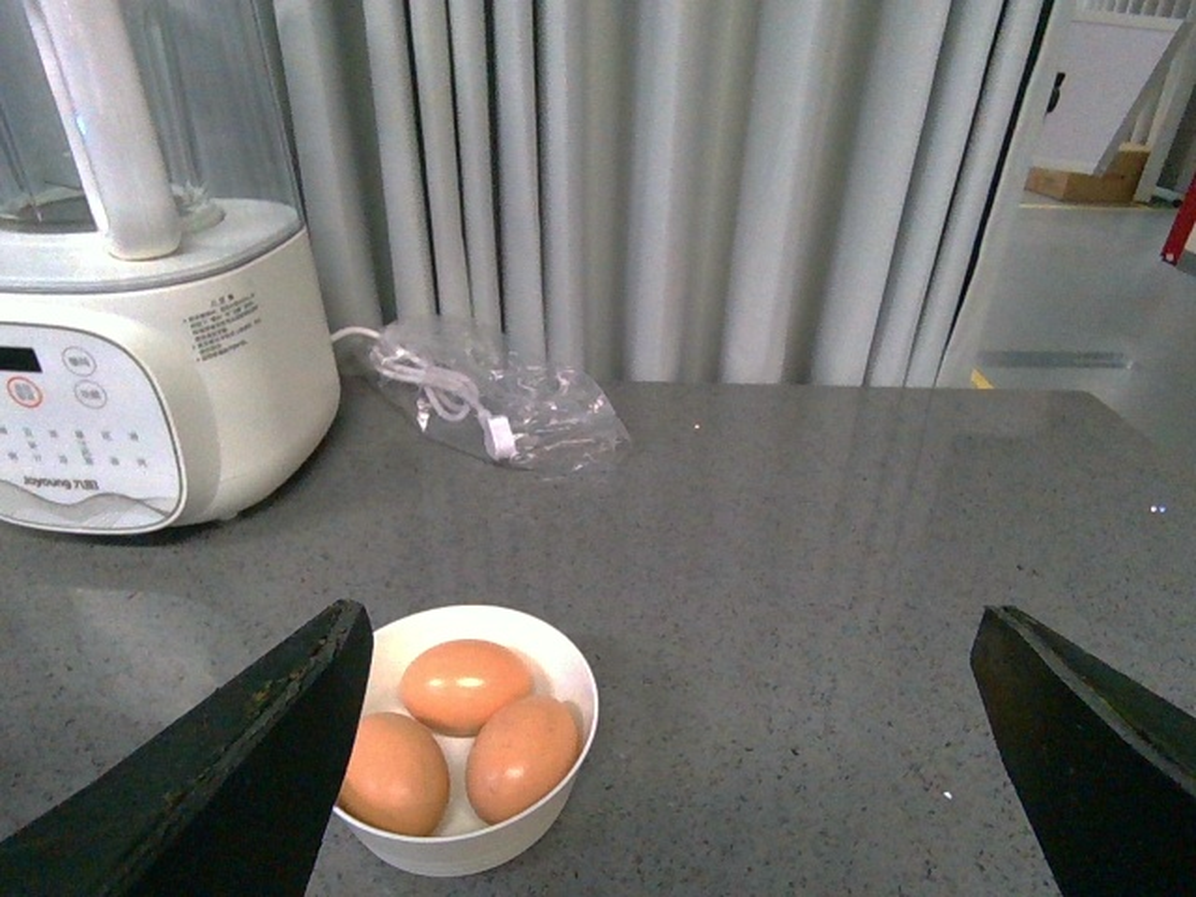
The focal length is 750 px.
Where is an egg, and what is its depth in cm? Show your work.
Location: (397, 776)
Edges: (385, 827), (415, 721)
Apparent span = √((415 − 385)² + (827 − 721)²) = 110 px
True span ≈ 4.3 cm
Distance from the camera = focal length × true span ÷ apparent span = 750 × 4.3 ÷ 110 = 29.3 cm
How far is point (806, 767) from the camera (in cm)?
33.7
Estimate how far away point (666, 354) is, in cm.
69.2
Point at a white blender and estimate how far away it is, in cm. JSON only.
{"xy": [172, 387], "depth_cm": 40.5}
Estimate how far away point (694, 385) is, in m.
0.69
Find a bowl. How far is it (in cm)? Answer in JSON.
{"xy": [468, 845], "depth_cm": 26.8}
